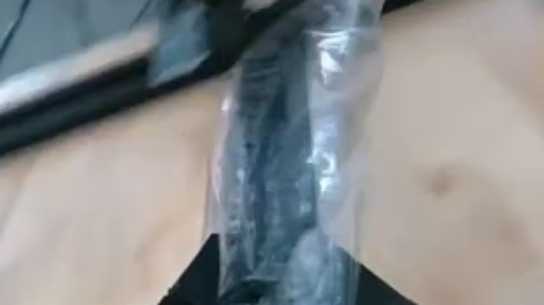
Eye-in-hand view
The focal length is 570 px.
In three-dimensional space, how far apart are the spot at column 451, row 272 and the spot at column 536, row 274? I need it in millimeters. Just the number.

39

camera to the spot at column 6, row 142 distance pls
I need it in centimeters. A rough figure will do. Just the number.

54

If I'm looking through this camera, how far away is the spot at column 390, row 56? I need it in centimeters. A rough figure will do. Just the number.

47

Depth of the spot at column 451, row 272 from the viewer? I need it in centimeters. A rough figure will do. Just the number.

31

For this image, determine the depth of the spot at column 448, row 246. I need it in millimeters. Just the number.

322

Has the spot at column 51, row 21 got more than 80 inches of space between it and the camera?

yes

